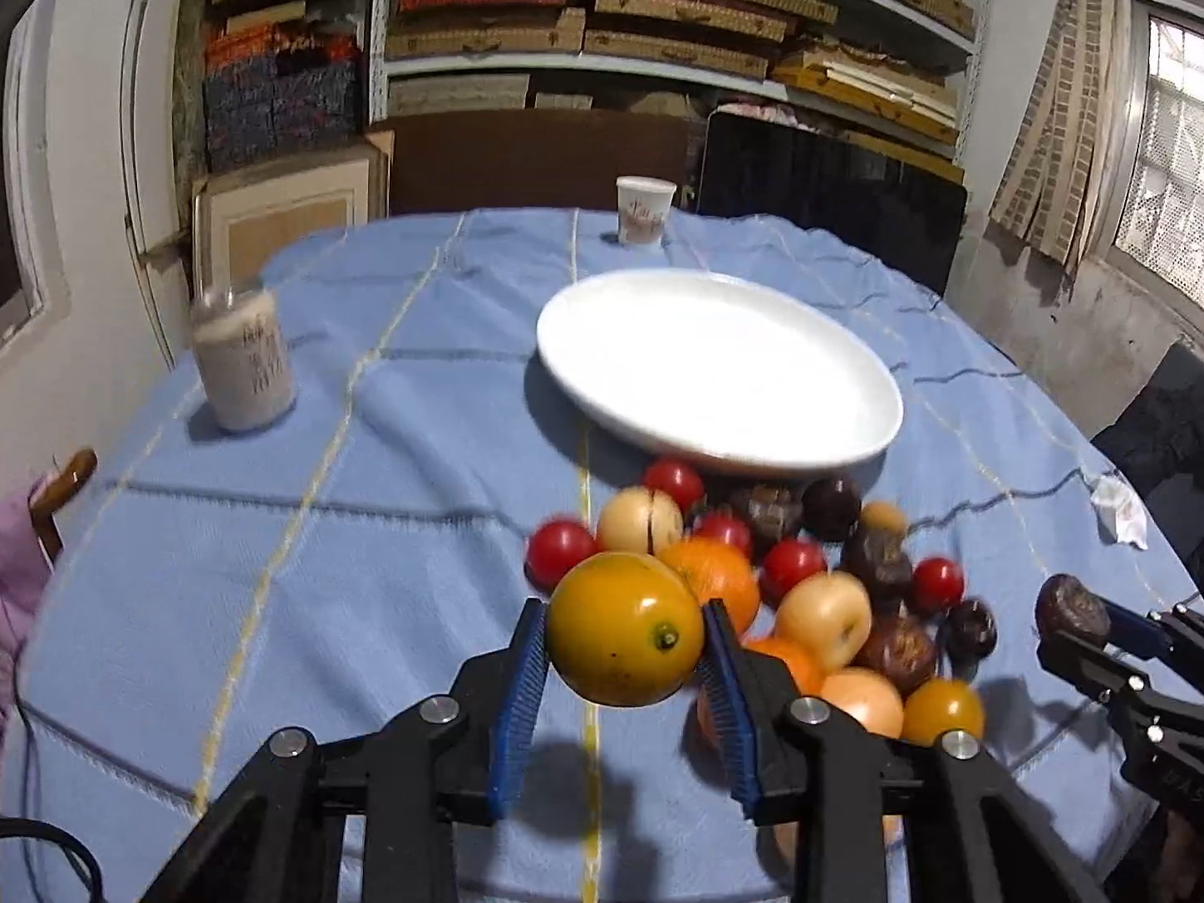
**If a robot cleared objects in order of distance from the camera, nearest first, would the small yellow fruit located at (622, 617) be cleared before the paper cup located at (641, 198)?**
yes

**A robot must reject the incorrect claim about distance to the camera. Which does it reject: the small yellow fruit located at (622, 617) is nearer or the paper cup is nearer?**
the paper cup is nearer

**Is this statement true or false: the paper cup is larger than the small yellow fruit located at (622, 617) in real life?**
true

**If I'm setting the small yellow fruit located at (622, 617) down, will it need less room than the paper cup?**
yes

